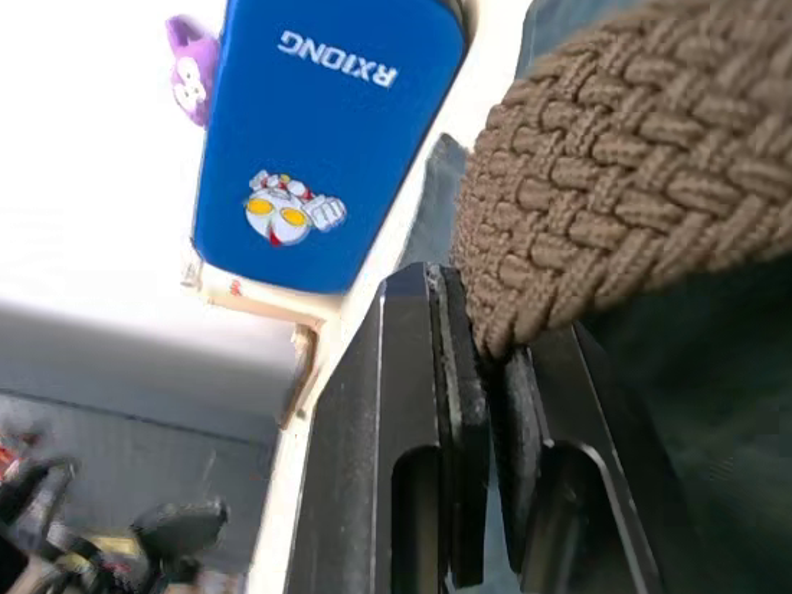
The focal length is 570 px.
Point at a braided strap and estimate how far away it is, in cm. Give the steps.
Position in the image: (707, 130)
Edges: (637, 9), (720, 270)
Span in pixels = sqrt((720 - 637)^2 + (270 - 9)^2) = 274 px
Actual span: about 3.0 cm
Depth = focal length * actual span / span in pixels = 570 * 3.0 / 274 = 6.2 cm
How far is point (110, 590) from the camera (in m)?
0.257
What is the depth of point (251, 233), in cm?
63.9
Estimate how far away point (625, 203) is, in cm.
6.0
